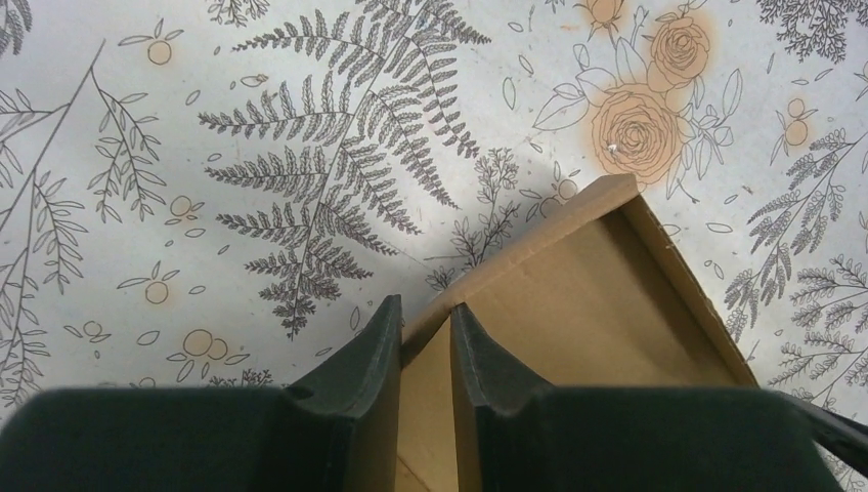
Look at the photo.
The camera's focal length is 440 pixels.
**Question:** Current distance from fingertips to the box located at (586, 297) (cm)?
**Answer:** My estimate: 6.8 cm.

